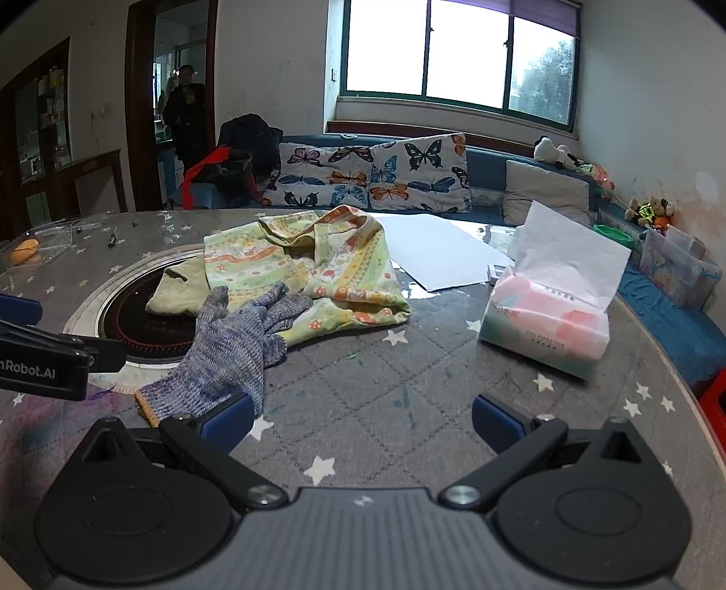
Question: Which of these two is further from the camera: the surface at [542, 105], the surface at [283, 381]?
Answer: the surface at [542, 105]

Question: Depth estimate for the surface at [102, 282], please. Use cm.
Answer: 38.1 cm

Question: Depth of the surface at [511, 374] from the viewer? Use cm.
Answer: 27.3 cm

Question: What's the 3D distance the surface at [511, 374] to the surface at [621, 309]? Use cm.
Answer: 26.6 cm

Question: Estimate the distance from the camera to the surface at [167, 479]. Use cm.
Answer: 5.4 cm

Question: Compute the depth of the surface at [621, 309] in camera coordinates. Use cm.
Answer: 37.6 cm

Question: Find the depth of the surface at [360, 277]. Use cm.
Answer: 36.2 cm

